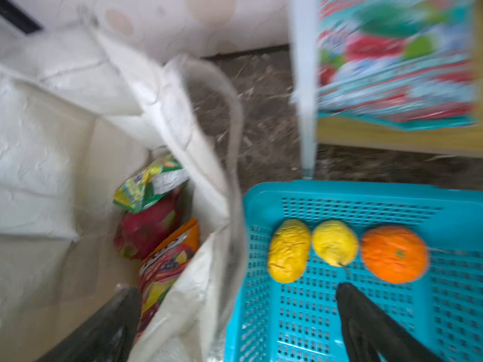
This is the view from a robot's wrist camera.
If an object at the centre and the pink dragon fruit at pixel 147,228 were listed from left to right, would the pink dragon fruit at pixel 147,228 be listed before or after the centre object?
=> Before
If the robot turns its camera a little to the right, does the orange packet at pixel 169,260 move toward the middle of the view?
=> No
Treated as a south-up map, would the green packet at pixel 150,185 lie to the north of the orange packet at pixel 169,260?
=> No
